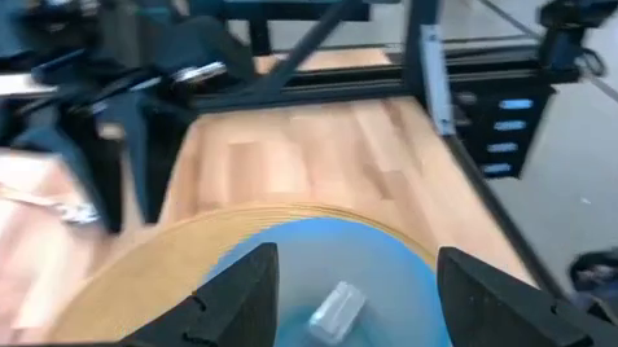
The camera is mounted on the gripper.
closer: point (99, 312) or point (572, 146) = point (99, 312)
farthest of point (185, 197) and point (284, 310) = point (185, 197)
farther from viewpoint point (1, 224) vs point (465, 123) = point (465, 123)
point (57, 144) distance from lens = 0.257 metres
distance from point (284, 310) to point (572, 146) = 1.970 metres
